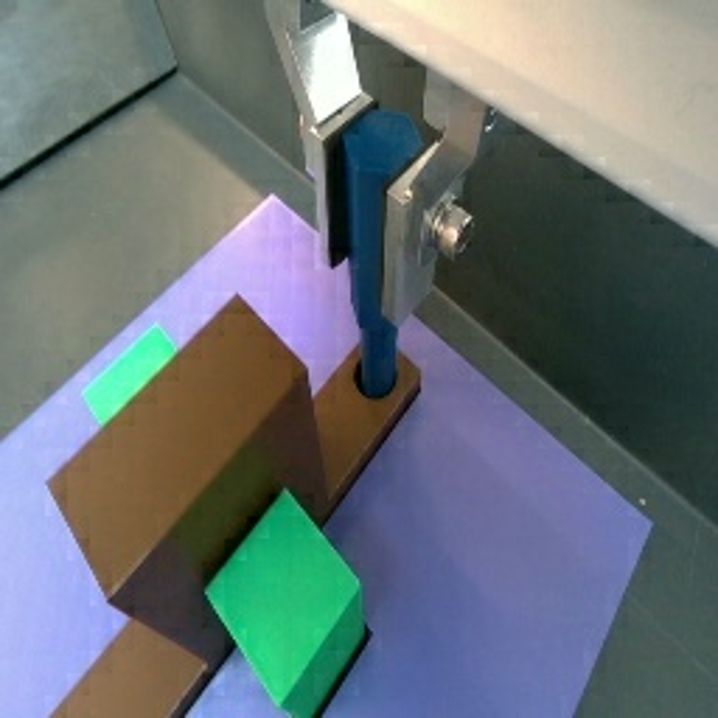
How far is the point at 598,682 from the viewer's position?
0.197 metres

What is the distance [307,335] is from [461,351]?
4.23 inches

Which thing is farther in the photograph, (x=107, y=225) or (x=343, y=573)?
(x=107, y=225)

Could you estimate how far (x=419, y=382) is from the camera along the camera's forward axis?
0.654ft

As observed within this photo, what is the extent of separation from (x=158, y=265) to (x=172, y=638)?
24.1 centimetres

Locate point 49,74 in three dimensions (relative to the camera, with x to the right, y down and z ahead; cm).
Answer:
(-26.1, -18.5, 37.5)

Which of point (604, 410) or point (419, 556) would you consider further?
point (604, 410)

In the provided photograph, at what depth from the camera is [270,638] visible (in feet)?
0.363

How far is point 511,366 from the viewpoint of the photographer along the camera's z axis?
0.270m

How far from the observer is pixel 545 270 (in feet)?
0.797

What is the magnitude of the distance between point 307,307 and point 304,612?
0.134m

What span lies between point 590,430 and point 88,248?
1.169 feet

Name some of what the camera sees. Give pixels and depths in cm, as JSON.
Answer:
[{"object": "board", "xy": [200, 492], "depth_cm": 10.3}]

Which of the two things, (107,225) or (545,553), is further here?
(107,225)

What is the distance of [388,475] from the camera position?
186 mm

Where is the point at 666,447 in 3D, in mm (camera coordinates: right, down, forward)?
(166, 35, 229)

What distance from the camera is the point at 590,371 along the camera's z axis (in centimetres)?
24.4

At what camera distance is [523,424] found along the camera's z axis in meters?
0.194
